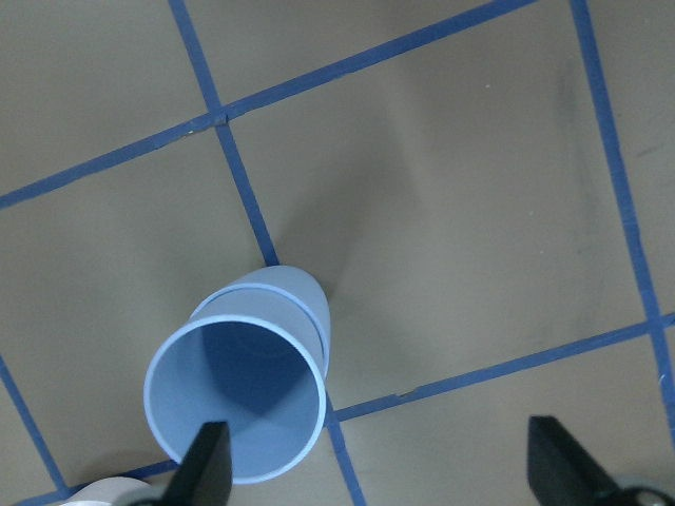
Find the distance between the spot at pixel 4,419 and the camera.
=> 39.8 cm
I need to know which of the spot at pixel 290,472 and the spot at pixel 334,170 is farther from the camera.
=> the spot at pixel 290,472
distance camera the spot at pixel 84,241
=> 36.0 cm
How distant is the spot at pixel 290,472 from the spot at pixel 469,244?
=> 22.8 cm
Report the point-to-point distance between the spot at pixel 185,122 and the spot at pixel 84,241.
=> 11.7 cm
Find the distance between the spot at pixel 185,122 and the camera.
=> 33.6 cm
